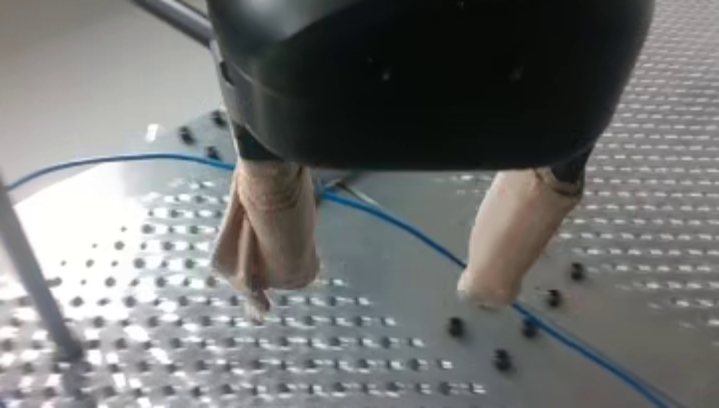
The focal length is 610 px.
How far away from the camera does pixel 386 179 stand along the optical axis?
43.2cm

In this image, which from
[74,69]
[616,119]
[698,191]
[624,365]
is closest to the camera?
[624,365]

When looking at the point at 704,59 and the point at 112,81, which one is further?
the point at 704,59

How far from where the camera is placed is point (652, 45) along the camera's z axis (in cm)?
62.8

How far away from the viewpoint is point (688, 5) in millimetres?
711

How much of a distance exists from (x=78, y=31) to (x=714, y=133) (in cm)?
59.2

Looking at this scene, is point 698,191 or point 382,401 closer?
point 382,401

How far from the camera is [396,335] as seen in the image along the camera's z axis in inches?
13.23

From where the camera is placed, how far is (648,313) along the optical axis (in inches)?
14.31

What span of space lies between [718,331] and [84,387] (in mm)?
354

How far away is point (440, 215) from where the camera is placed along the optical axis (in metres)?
0.412

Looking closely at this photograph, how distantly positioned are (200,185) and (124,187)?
0.160 ft

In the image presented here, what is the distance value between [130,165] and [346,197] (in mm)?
150

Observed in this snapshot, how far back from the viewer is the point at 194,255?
0.368 meters

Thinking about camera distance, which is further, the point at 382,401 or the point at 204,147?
the point at 204,147

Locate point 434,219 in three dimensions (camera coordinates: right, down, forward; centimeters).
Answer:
(5.1, 1.0, 40.8)

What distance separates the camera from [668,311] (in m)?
0.366

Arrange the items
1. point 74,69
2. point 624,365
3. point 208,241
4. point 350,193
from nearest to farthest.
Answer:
1. point 624,365
2. point 208,241
3. point 350,193
4. point 74,69

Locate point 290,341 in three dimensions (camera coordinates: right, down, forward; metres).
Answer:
(-0.038, 0.075, 0.328)

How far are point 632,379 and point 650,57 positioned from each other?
39.4 cm

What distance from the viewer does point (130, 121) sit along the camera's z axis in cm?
50.6

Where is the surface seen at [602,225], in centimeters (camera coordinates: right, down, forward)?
(16.7, 1.5, 41.8)

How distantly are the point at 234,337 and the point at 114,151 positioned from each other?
22.5 centimetres
